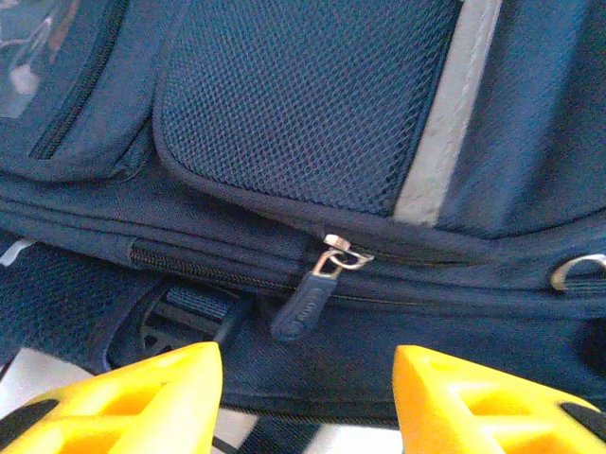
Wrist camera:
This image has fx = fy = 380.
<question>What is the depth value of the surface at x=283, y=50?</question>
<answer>11.6cm</answer>
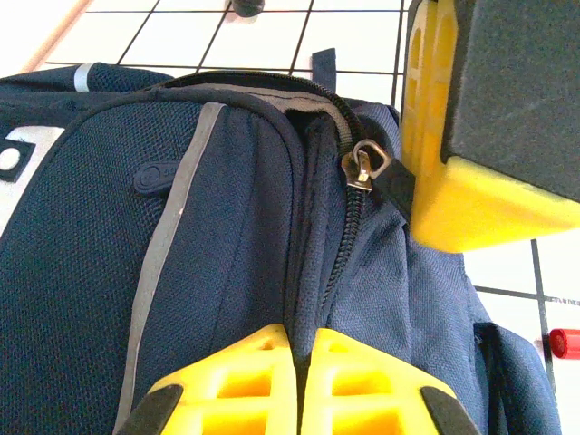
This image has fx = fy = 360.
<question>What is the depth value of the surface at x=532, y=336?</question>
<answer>21.0cm</answer>
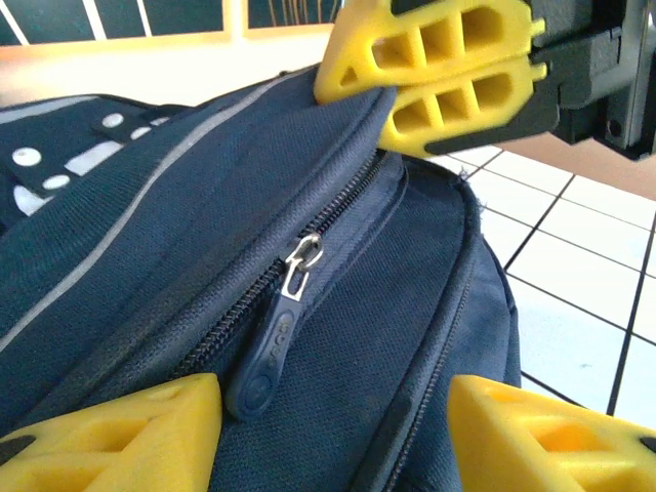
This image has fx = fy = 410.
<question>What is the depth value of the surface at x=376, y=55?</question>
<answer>11.6cm</answer>
